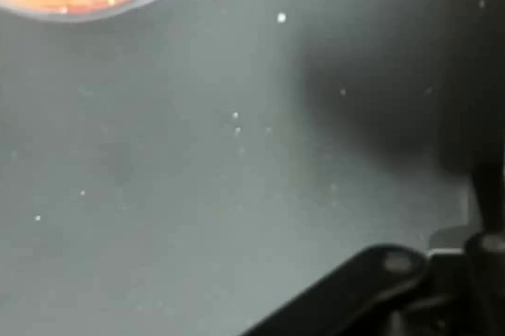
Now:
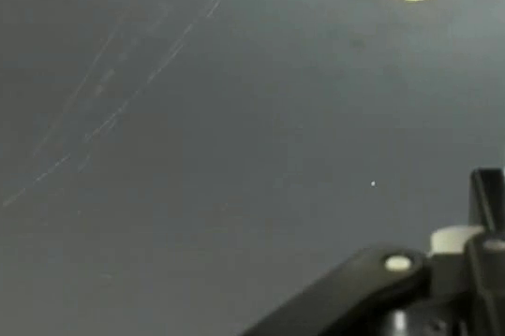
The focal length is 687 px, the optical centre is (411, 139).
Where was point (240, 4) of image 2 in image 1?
out of view
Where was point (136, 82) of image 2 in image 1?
out of view
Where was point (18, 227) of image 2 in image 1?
out of view
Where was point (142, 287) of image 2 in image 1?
out of view
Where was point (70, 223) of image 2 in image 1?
out of view
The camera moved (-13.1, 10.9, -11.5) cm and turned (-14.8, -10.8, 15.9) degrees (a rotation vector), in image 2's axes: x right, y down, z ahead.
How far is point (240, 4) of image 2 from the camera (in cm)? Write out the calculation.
In image 1: out of view, so can't triangulate
Depth ~ 34.5 cm
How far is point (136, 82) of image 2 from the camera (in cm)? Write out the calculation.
In image 1: out of view, so can't triangulate
Depth ~ 37.4 cm
